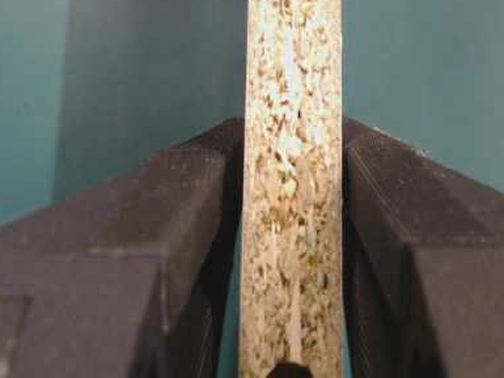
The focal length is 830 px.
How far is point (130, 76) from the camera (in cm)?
18.1
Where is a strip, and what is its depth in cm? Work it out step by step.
Position in the image: (292, 130)
Opposite edges: (246, 97), (341, 97)
Apparent size = 341 - 246 = 95 px
Real size ~ 1.5 cm
Depth = focal length * real size / apparent size = 830 * 1.5 / 95 = 13.1 cm
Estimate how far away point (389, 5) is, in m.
0.19
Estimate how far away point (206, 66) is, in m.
0.18
